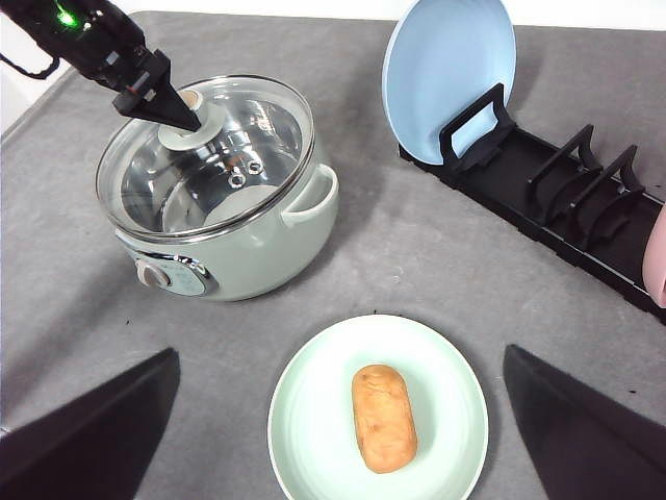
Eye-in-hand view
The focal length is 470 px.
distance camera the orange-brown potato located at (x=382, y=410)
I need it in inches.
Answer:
15.7
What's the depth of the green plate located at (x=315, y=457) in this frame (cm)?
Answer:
43.5
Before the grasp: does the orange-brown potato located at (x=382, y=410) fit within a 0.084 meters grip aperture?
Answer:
Yes
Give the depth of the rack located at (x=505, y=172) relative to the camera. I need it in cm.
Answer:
57.2
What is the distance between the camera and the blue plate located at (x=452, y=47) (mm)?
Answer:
548
